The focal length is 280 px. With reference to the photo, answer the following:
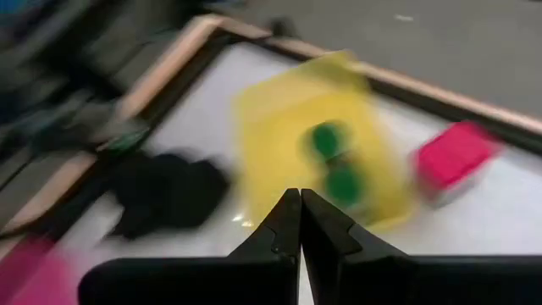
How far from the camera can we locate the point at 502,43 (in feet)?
4.13

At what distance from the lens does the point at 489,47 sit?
127.0 cm

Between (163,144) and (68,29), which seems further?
(68,29)

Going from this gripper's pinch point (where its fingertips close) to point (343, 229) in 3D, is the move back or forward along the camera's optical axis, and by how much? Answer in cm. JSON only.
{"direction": "back", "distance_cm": 3.9}

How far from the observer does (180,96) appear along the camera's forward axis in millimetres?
594

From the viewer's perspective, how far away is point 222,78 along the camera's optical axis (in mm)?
572

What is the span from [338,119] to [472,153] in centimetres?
19.5

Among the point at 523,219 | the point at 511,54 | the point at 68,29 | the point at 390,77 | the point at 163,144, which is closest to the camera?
the point at 523,219

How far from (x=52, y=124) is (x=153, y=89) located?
0.24 metres

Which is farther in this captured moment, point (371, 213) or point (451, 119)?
point (451, 119)

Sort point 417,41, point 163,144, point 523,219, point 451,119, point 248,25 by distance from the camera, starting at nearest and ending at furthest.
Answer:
point 523,219
point 451,119
point 163,144
point 248,25
point 417,41

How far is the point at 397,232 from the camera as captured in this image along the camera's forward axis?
324 millimetres

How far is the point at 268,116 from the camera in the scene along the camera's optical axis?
474 millimetres

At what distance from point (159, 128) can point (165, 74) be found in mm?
154

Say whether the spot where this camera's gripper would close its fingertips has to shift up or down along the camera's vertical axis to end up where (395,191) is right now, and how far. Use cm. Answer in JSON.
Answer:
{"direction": "down", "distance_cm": 2.9}

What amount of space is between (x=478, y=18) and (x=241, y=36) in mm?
1391

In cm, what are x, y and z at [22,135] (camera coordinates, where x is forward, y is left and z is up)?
(41.5, 38.8, 2.9)

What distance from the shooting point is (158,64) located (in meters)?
0.69

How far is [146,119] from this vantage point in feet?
1.97

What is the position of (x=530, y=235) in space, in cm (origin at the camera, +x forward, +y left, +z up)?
(27.8, -26.0, -8.4)

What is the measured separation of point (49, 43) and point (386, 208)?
0.88m

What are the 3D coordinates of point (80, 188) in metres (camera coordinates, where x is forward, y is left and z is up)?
(0.569, 0.409, -0.072)

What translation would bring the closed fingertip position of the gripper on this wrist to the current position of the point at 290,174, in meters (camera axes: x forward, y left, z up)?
(0.302, -0.012, -0.012)

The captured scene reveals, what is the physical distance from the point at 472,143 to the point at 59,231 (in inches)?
27.25

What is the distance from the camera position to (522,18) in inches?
50.21

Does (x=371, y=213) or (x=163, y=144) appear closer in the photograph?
(x=371, y=213)

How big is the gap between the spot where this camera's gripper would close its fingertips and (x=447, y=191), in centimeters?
22.9
